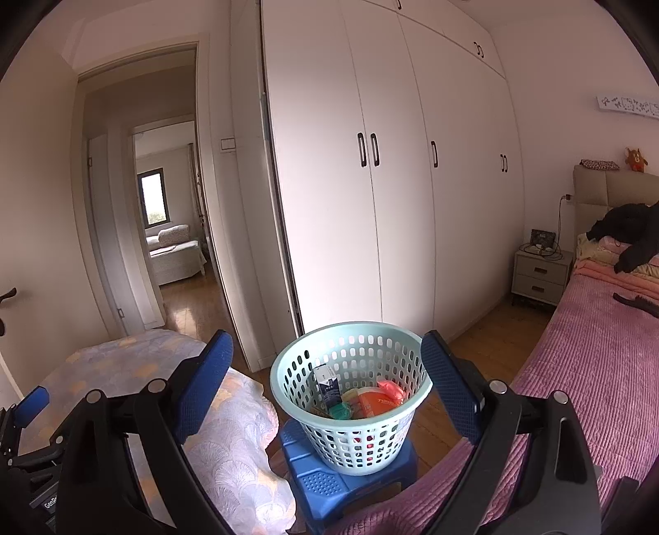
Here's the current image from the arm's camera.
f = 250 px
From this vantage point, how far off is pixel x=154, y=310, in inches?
around 82.6 in

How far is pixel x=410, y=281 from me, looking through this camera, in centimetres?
around 108.3 cm

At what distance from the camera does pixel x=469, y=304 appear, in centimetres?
around 141.8 cm

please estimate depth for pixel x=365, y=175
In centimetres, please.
around 85.1 cm

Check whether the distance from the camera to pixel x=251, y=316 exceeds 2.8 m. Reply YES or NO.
NO

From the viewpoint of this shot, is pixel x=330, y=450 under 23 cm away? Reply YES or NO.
NO

